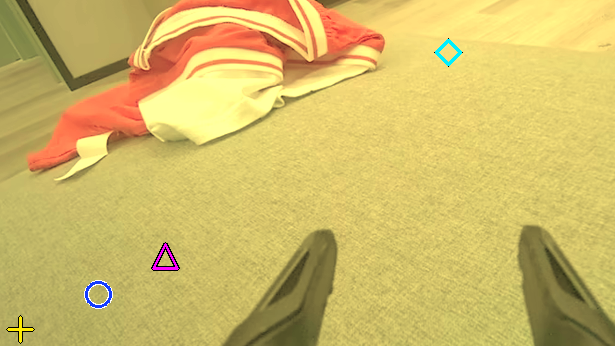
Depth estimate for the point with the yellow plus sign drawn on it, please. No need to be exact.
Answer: 263 millimeters
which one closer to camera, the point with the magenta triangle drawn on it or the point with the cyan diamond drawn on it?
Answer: the point with the magenta triangle drawn on it
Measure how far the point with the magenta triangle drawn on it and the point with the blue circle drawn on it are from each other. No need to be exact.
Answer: 36 millimeters
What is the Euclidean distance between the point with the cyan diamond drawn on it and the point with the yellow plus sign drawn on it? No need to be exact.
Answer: 347 millimeters
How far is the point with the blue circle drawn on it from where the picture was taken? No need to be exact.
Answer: 255 millimeters
